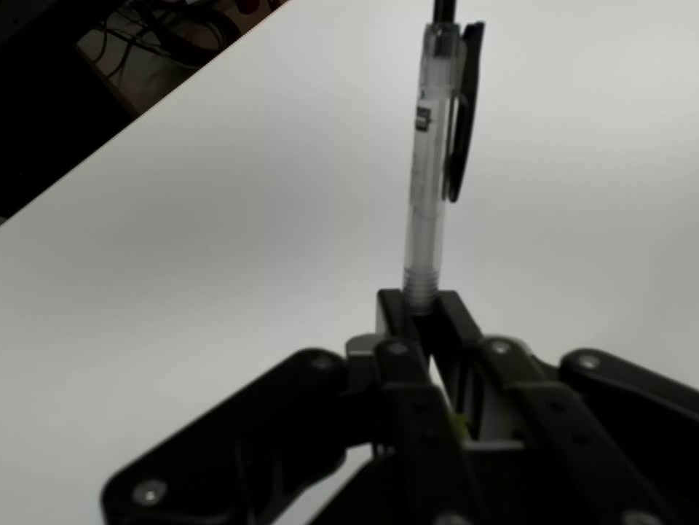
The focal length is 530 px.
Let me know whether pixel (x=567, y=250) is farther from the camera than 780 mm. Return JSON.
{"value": false}

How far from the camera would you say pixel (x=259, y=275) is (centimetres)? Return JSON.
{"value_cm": 36.8}

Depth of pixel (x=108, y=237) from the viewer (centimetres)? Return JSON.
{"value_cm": 39.0}

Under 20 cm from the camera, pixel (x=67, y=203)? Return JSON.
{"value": false}

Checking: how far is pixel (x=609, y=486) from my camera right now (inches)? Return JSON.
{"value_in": 3.0}

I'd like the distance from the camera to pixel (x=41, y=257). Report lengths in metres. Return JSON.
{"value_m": 0.392}

